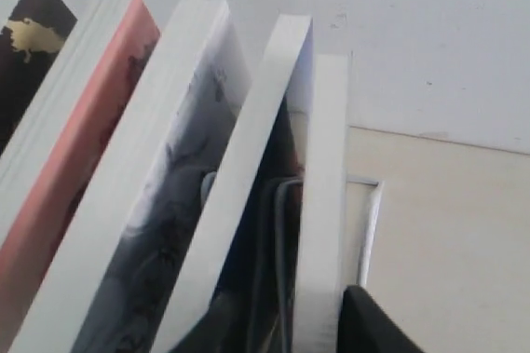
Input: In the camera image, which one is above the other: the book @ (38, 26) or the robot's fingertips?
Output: In the camera image, the book @ (38, 26) is above the robot's fingertips.
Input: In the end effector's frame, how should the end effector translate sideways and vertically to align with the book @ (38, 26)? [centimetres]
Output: Move 11cm to the left and 7cm up.
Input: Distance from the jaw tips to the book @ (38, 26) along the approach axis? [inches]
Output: Estimated 4in.
